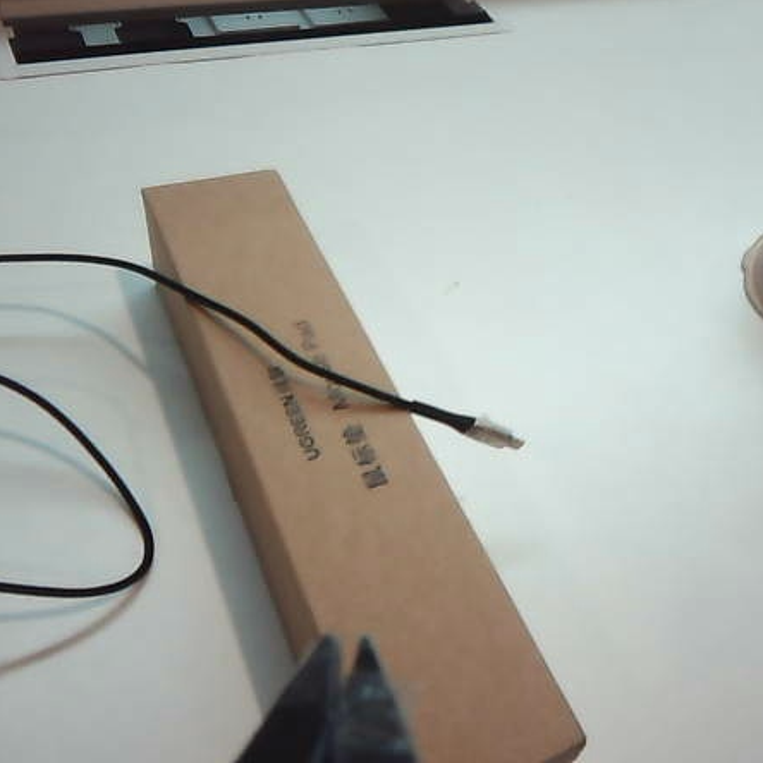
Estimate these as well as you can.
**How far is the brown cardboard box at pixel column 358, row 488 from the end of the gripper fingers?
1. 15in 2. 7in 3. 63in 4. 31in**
2. 7in

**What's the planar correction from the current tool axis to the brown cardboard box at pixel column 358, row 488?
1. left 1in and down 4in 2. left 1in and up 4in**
1. left 1in and down 4in

